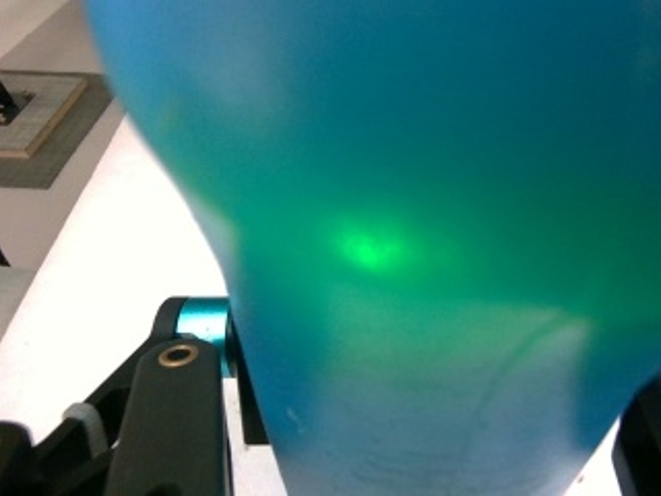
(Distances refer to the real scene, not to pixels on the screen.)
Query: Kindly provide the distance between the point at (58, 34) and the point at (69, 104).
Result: 51.1 cm
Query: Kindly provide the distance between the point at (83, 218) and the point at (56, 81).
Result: 141.6 cm
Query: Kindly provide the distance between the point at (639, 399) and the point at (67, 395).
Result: 21.0 cm
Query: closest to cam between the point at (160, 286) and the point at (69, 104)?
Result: the point at (160, 286)
